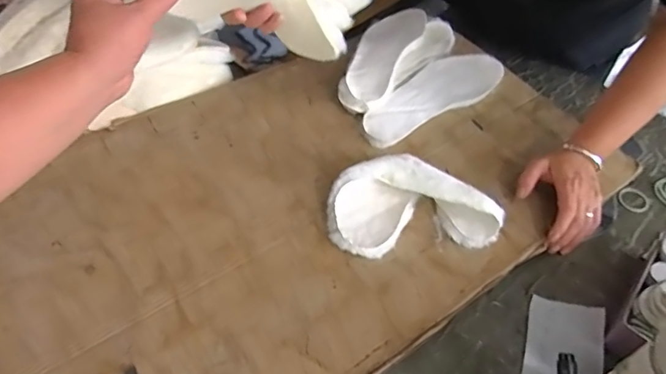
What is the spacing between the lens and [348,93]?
0.716m

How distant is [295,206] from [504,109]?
1.243 feet

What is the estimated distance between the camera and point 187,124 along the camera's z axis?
70.6cm

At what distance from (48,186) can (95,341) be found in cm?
22.3

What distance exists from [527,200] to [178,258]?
1.484ft

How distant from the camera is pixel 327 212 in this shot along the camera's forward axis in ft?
1.995

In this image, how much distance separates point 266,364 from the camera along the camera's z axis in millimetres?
495

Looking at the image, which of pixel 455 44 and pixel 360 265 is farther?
pixel 455 44

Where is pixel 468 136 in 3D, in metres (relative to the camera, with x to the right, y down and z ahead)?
(0.204, -0.076, 0.729)

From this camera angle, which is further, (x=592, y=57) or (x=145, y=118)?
(x=592, y=57)

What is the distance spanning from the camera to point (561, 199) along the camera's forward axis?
0.608 metres

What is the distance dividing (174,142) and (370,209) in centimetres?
29.6

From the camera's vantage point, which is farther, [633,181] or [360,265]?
[633,181]

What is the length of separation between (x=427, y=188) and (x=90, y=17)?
39.2cm

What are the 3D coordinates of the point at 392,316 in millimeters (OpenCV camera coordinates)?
(66, 144, 539)

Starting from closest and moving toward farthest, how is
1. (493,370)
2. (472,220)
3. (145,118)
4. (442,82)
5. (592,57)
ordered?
(493,370), (472,220), (145,118), (442,82), (592,57)

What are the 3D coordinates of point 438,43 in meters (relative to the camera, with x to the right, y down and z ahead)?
(0.180, -0.245, 0.827)

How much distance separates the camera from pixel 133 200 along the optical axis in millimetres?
613

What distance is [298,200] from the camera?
632 millimetres

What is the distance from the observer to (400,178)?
59.4 centimetres

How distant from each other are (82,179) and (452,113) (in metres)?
0.530

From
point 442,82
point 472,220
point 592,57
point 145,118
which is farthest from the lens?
point 592,57

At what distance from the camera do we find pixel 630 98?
2.099 ft
